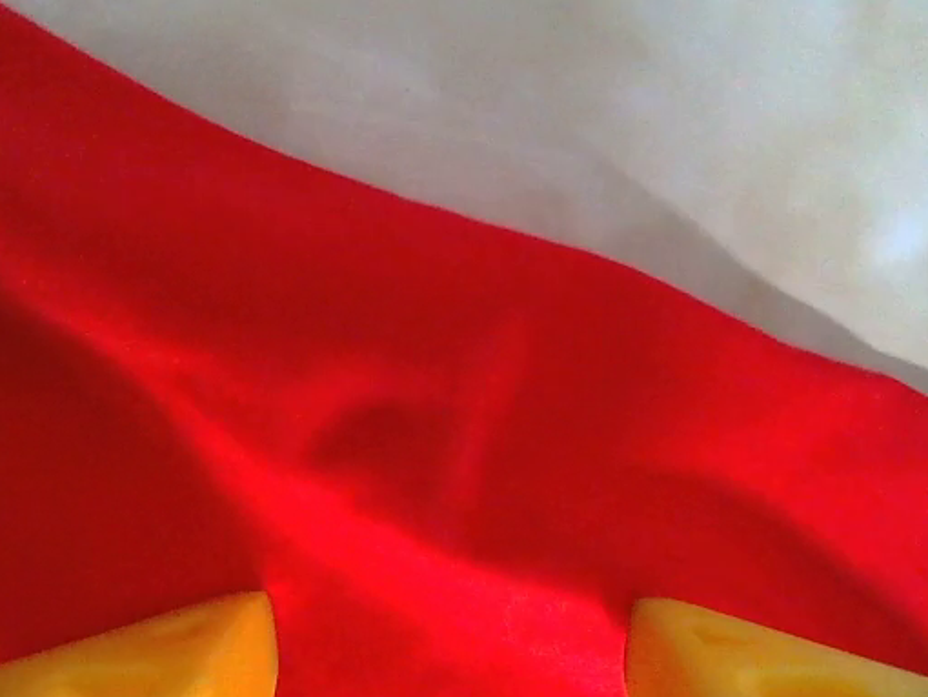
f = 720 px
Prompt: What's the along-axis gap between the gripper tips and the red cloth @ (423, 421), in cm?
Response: 1.6cm

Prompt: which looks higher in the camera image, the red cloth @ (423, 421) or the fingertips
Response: The red cloth @ (423, 421)

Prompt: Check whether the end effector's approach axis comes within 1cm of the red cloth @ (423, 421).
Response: No

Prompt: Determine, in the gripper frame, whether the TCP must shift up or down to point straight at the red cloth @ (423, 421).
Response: Up

